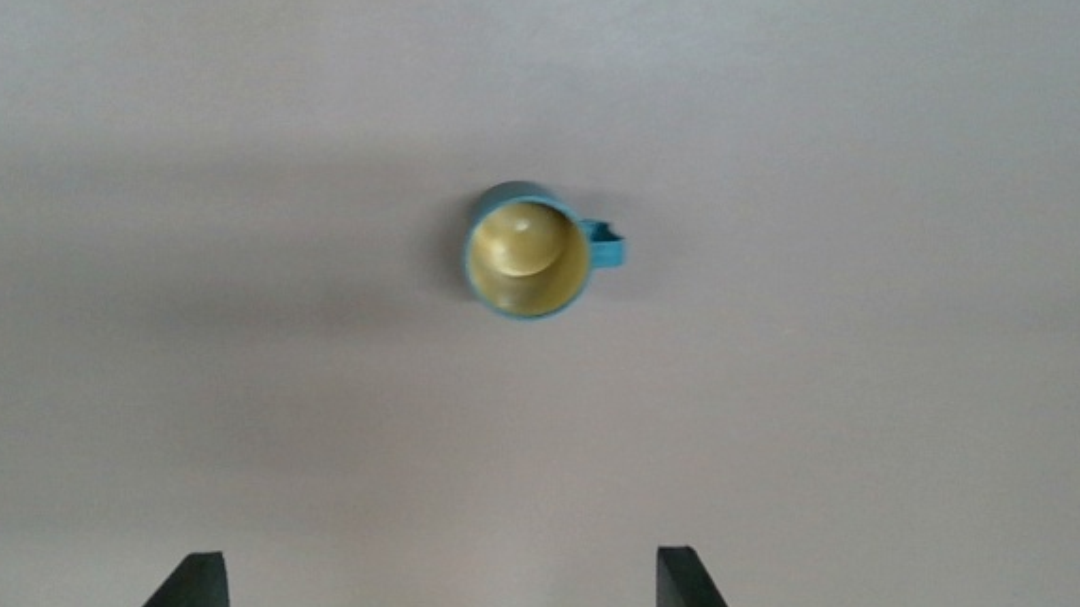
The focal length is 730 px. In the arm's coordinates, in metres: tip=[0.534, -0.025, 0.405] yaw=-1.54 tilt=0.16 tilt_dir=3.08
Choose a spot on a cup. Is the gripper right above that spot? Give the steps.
Cup: at (530, 255)
Where the gripper would land: (477, 236)
Error right in the image ≈ 0.039 m
Error up in the image ≈ -0.018 m
Image right, in the arm's axes = (cos(yaw), sin(yaw)) = (cos(-1.54), sin(-1.54)) = (0.031, -1.000)
Image up, in the arm's axes = (-sin(yaw), cos(yaw)) = (1.000, 0.031)
Move = error right × image right + error up × image up = 0.039 × (0.031, -1.000) + (-0.018) × (1.000, 0.031) = (-0.017, -0.040) m
Target = tip + move = (0.534, -0.025) + (-0.017, -0.040) = (0.517, -0.065) m
Distance to move = √((-0.017)² + (-0.040)²) = 0.043 m
Lined up (within 0.02 m)? 0.043 ≥ 0.02, so no
